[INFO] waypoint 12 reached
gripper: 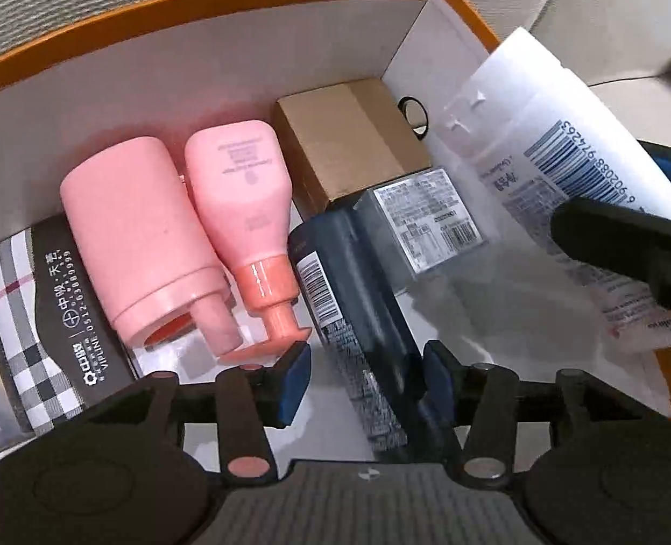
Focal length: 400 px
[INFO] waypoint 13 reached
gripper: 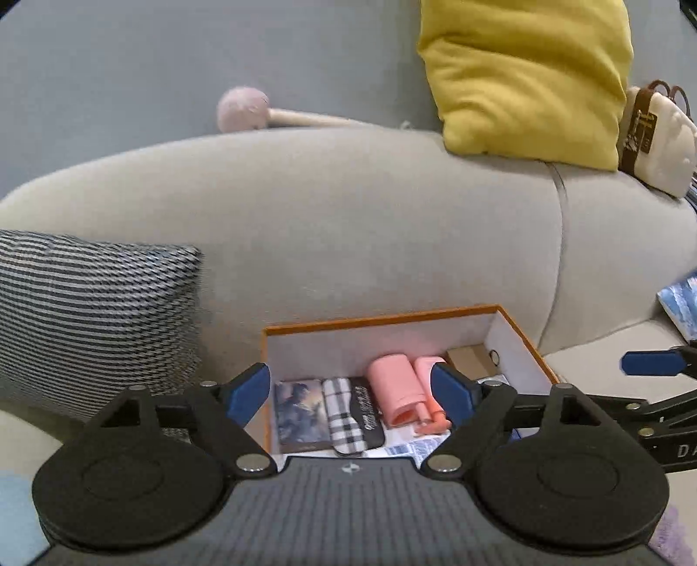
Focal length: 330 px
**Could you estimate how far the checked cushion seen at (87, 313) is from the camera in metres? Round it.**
0.22 m

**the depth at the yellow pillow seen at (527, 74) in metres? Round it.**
0.31 m

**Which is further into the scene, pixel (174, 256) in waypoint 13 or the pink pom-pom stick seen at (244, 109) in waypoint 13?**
the pink pom-pom stick seen at (244, 109) in waypoint 13

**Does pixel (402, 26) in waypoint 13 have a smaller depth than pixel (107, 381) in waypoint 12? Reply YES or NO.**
NO

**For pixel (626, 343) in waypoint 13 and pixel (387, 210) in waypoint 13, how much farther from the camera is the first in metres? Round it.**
0.10 m

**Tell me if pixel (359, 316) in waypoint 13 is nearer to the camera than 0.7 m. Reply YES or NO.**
YES

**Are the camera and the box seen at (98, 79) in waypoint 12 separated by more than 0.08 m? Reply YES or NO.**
YES

